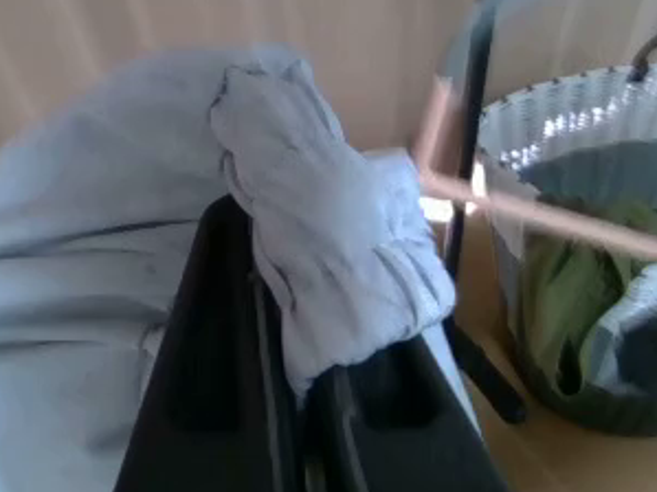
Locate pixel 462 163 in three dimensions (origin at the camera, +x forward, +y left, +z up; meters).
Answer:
(0.952, -0.168, 0.106)

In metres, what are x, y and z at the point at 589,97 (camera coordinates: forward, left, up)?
(1.054, -0.356, 0.206)

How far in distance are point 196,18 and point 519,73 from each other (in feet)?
2.227

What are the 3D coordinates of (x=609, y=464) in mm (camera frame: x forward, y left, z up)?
(1184, -429, -338)

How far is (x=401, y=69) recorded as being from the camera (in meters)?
1.117

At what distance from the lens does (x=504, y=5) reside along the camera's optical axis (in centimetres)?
116.2

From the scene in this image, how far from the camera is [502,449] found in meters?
1.179

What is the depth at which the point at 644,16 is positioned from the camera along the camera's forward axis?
1.421 m

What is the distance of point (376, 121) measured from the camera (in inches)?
46.07

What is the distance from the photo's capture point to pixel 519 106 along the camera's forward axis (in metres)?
1.029

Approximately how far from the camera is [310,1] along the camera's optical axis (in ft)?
3.081

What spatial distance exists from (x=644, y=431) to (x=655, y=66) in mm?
548

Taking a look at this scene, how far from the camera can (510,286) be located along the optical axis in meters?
1.063

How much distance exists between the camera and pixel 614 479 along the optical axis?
1169mm

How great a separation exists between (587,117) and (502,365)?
0.437 m
